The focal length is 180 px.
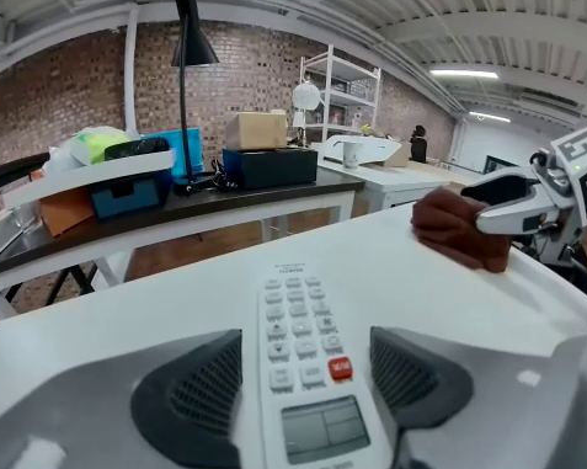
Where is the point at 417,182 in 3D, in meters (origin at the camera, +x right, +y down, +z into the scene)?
(0.448, -0.191, 0.587)

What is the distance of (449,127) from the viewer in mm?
4548

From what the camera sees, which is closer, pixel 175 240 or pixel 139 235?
pixel 139 235

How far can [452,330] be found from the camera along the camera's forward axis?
102 millimetres

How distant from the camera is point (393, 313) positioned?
12.2 cm

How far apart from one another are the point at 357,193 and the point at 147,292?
1.929 ft

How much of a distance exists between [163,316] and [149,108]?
2.564m

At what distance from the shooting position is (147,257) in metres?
1.384

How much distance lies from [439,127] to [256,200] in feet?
22.017

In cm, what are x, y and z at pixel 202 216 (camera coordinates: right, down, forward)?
(-18.4, -3.8, 35.7)

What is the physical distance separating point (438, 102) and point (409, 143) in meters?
5.484

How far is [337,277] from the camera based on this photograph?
0.517 ft

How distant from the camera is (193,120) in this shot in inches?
73.80

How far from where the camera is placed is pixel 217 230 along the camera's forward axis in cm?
180.6

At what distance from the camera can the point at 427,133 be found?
4115mm

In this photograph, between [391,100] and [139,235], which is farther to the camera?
[391,100]

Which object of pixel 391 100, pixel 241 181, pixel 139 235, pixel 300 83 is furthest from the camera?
pixel 391 100
